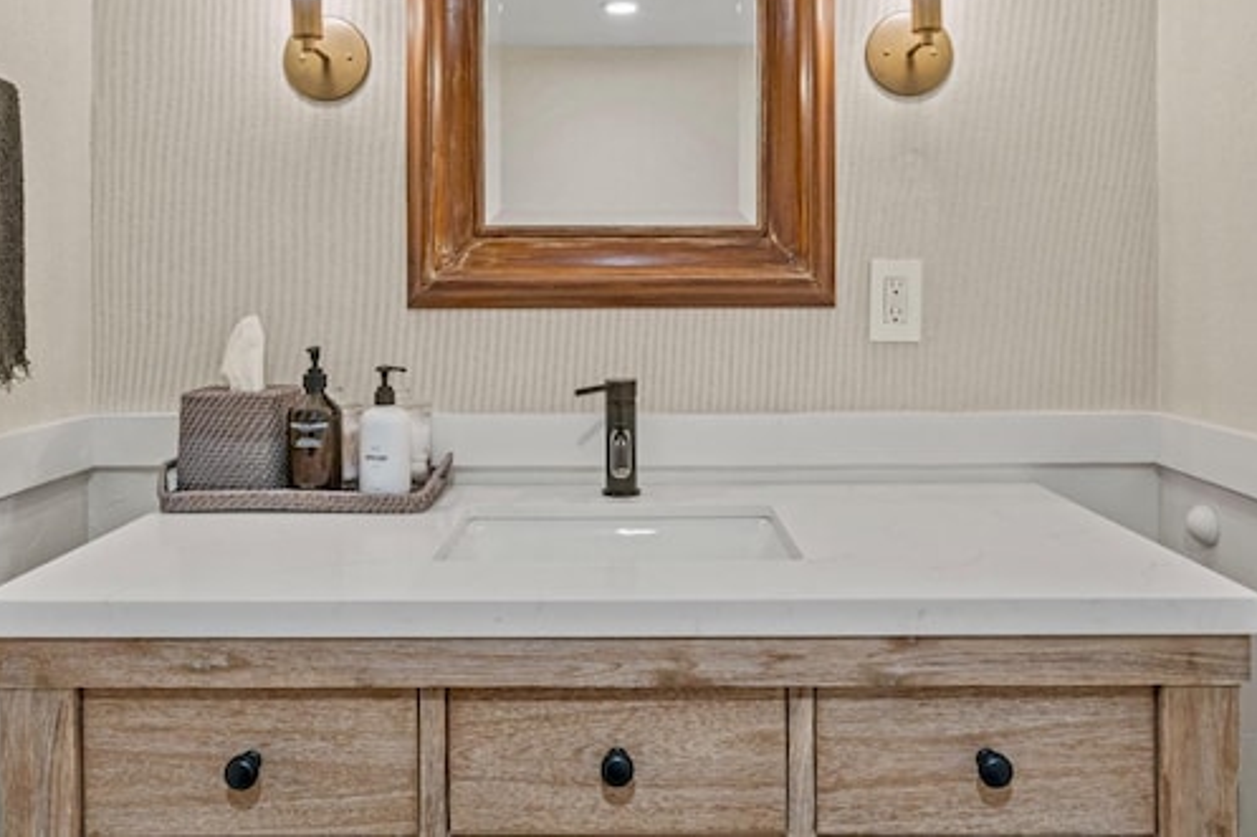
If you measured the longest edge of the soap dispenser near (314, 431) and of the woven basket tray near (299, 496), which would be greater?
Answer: the woven basket tray
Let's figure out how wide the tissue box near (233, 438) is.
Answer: about 0.4 feet
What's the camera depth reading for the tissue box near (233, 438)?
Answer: about 5.7 feet
